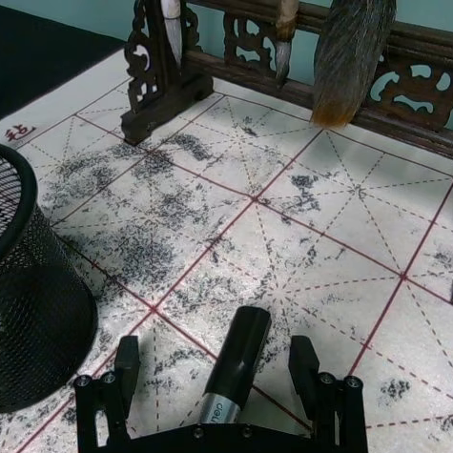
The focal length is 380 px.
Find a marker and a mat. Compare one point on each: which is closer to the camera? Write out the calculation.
Marker: at (230, 386), depth ≈ 16.4 cm
Mat: at (342, 239), depth ≈ 22.7 cm
Depths: 16.4 < 22.7
Closer: marker
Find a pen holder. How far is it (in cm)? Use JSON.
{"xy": [10, 325], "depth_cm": 14.2}
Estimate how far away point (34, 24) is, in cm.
46.1
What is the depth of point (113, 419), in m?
0.122
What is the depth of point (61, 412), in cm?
17.6
